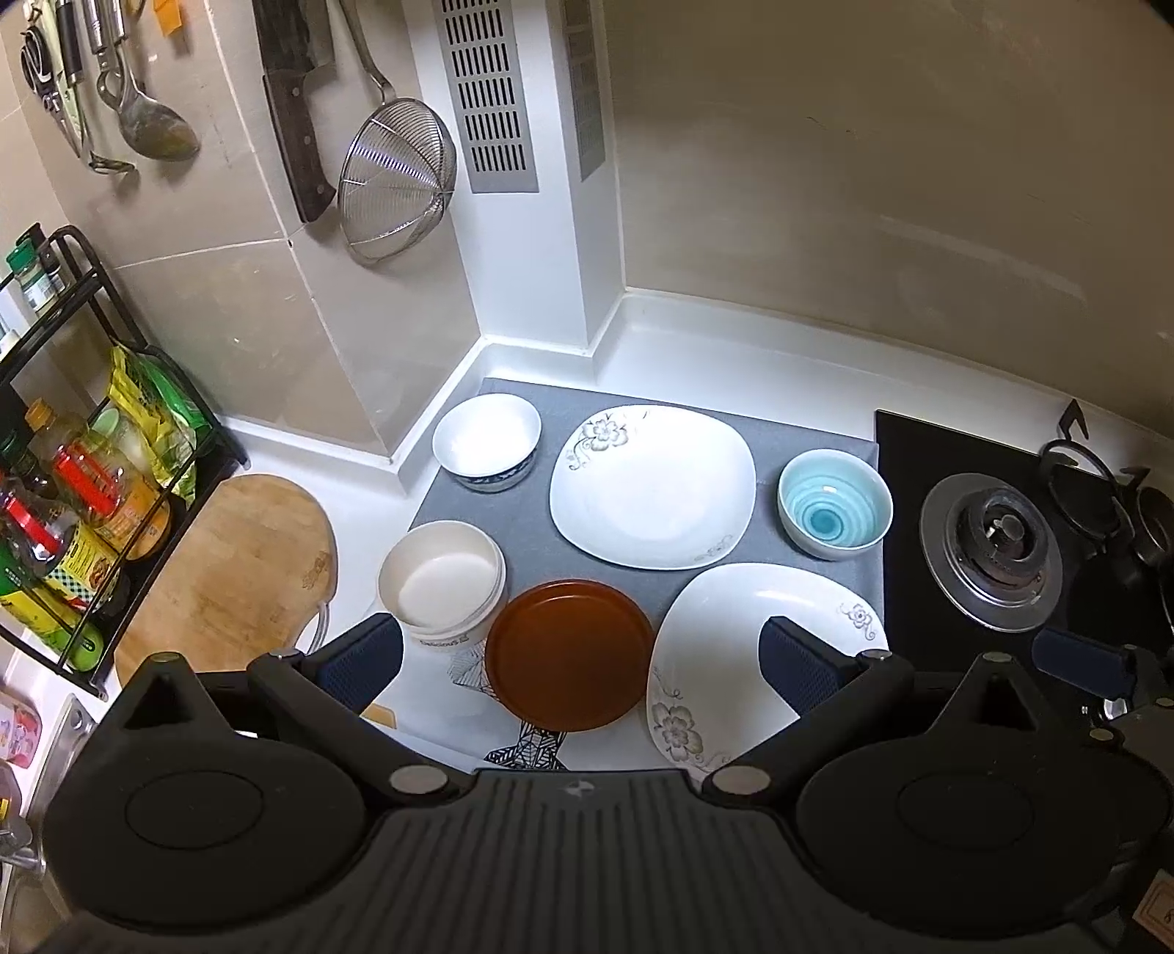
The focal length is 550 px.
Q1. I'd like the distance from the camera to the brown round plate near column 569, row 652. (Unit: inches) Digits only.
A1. 19

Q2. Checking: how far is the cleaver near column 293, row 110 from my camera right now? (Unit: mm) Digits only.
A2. 284

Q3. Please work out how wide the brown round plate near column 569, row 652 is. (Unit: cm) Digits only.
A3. 14

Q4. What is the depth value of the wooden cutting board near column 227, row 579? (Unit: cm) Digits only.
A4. 54

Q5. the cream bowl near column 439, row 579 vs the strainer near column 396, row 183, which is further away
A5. cream bowl

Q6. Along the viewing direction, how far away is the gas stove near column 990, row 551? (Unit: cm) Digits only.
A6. 45

